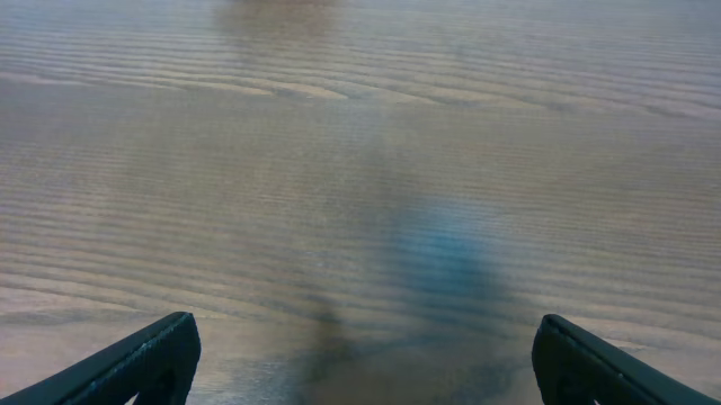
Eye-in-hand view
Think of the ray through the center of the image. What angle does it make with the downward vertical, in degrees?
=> 34
